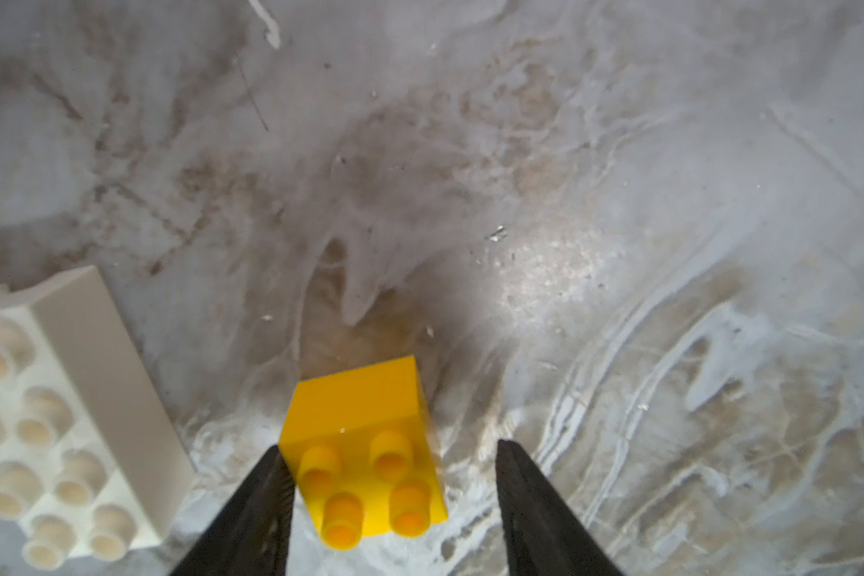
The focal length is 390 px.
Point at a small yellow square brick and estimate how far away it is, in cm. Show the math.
Position in the image: (363, 459)
Edges: (293, 475), (428, 442)
Span in pixels = sqrt((428 - 293)^2 + (475 - 442)^2) = 139 px
Actual span ≈ 3.1 cm
Depth = focal length * actual span / span in pixels = 390 * 3.1 / 139 = 8.7 cm
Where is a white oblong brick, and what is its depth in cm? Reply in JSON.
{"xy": [44, 422], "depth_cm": 8.2}
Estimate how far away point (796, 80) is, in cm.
8.0
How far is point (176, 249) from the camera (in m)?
0.093
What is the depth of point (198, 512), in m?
0.120
